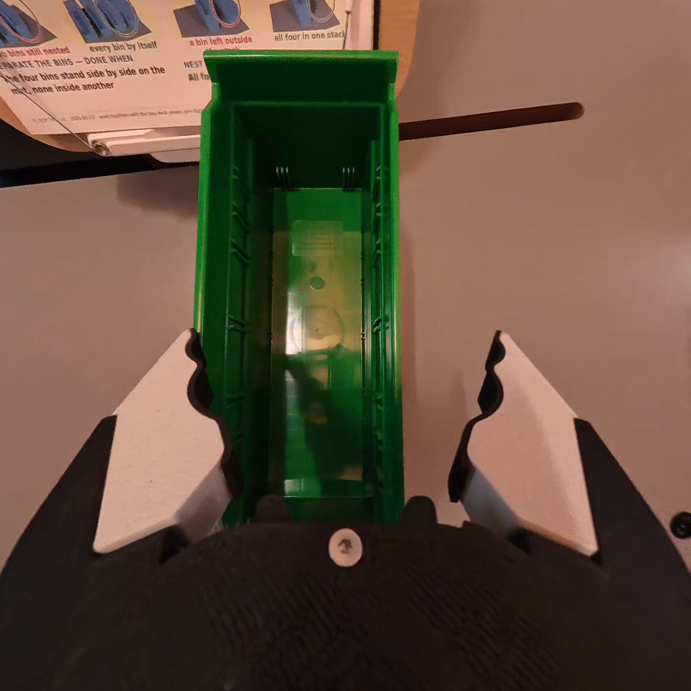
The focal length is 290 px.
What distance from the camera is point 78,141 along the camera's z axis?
0.840 feet

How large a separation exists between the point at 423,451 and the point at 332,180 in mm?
317

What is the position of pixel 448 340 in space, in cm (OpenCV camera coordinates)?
(12.9, -0.6, 36.1)

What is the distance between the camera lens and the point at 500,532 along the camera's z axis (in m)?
0.06

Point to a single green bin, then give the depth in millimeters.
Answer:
(314, 298), 244 millimeters

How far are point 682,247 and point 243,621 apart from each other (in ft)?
1.83

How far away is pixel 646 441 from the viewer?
1.196ft

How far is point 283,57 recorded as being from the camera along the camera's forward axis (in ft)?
0.54

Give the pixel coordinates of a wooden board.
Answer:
(400, 43)

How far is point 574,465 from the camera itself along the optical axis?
0.07 m

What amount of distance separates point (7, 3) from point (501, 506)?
37.1 centimetres

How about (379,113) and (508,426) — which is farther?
(379,113)

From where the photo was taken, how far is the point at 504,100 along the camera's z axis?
351mm

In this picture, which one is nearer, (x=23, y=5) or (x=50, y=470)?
(x=23, y=5)

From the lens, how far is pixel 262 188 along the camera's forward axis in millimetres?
233

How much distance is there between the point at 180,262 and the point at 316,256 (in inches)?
8.27

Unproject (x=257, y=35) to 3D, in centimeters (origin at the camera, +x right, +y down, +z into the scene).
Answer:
(-6.3, -22.0, 20.6)

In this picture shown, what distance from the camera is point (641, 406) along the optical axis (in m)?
0.36

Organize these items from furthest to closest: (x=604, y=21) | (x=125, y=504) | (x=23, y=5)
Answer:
(x=604, y=21)
(x=23, y=5)
(x=125, y=504)
